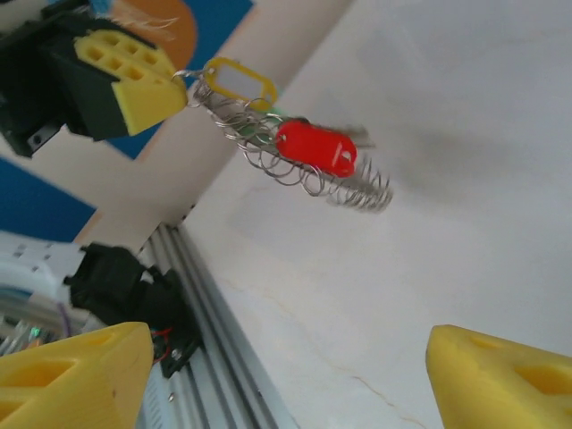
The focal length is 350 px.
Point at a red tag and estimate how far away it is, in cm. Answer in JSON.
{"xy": [315, 147], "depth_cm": 20.3}
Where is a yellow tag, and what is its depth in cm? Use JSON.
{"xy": [239, 80], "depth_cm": 77.3}
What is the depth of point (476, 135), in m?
0.317
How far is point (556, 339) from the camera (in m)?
0.200
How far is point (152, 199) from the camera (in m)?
0.762
